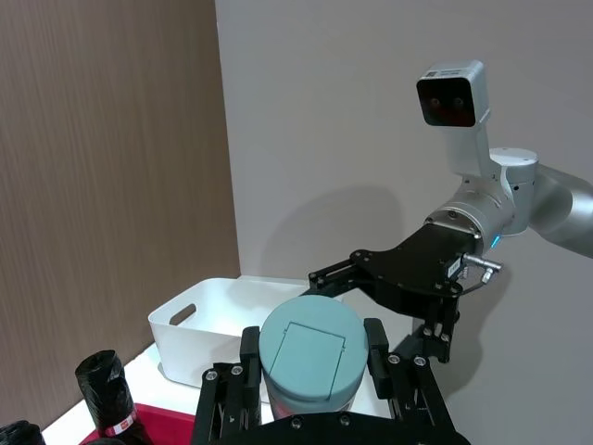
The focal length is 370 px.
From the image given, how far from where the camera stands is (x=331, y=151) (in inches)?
35.43

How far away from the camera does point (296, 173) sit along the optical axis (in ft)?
3.09

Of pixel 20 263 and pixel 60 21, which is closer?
pixel 20 263

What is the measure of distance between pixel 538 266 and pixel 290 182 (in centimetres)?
61.3

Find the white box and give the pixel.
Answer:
(199,324)

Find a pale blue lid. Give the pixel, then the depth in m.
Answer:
[311,356], 0.161 m

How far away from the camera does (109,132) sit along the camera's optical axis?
621 mm

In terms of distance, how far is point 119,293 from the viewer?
0.65 m

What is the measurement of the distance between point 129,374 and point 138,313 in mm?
107

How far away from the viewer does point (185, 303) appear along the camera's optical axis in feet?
2.25

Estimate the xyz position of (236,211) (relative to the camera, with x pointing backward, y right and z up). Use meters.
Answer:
(-1.027, -0.172, 0.016)

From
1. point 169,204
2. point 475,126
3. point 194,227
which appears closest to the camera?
point 475,126

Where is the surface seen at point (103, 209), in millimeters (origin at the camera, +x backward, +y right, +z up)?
(-610, -328, 13)

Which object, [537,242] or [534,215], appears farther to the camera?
[537,242]

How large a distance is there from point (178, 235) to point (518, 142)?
2.485ft

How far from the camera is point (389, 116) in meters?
0.84

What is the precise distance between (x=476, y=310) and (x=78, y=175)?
34.85 inches

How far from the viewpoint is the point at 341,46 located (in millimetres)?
836

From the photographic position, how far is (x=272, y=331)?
0.17 m
